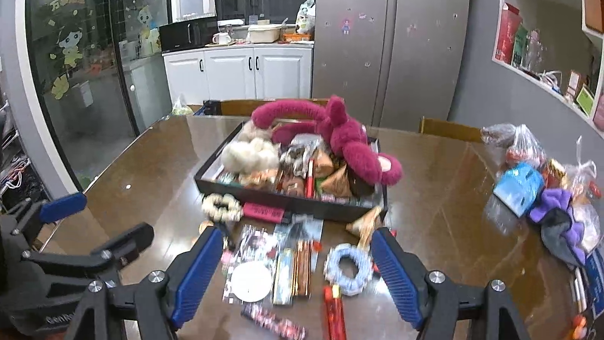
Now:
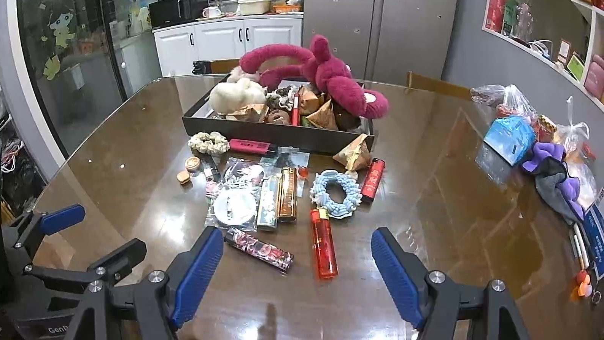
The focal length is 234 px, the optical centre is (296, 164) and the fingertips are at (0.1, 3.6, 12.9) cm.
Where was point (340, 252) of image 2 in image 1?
[351, 326]
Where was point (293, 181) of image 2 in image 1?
[307, 257]
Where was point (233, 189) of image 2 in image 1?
[249, 261]
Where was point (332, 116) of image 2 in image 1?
[346, 184]
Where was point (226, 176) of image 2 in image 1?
[242, 247]
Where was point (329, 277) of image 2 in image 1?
out of view
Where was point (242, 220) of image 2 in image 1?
[259, 297]
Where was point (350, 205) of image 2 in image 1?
[361, 281]
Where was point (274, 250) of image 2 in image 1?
[290, 327]
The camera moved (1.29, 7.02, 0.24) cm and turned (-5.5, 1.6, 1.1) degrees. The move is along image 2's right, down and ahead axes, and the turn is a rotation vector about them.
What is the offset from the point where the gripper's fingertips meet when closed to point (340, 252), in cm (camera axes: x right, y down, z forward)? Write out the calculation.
Match in image 1: (351, 326)
Lens distortion: too large to triangulate
Depth by eye ≈ 23.9 cm
Right of the camera ≈ 4.9 cm
Down from the camera ≈ 9.6 cm
Offset = (right, down, depth) − fingertips = (4.9, 9.6, 23.9) − (0.1, 3.6, 12.9) = (4.8, 6.0, 11.0) cm
Between the fingers? no
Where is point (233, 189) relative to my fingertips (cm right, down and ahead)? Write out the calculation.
Match in image 1: (249, 261)
Lens distortion: too large to triangulate
Depth by eye ≈ 28.8 cm
Right of the camera ≈ -7.9 cm
Down from the camera ≈ 3.2 cm
Offset = (right, down, depth) − fingertips = (-7.9, 3.2, 28.8) − (0.1, 3.6, 12.9) = (-8.0, -0.4, 15.9) cm
Between the fingers? no
